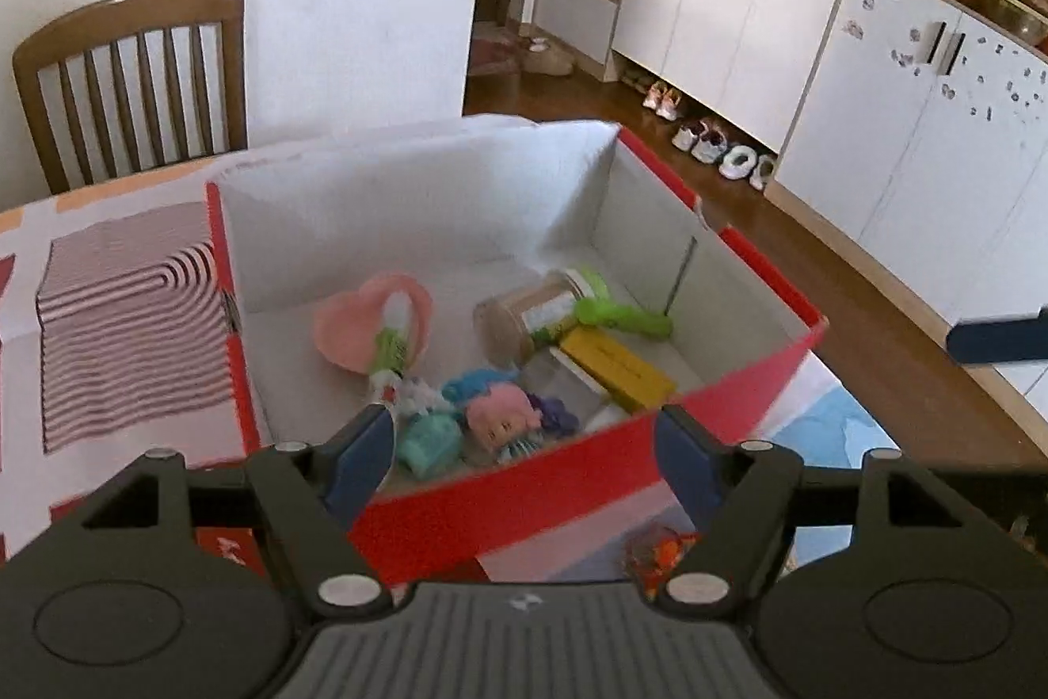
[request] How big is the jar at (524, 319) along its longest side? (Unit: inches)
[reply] about 3.3in
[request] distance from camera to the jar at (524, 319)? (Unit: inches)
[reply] about 13.4in
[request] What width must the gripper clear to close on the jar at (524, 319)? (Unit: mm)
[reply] about 38mm
